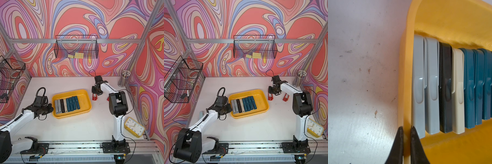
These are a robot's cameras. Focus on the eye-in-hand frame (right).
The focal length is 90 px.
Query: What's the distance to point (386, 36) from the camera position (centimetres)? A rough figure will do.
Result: 14 centimetres
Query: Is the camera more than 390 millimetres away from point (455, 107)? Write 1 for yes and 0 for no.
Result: 0
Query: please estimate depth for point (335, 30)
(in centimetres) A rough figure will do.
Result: 11 centimetres
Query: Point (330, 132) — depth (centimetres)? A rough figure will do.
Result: 12 centimetres
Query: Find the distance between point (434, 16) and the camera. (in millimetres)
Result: 135 millimetres
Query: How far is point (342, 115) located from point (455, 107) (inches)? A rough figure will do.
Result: 7 inches
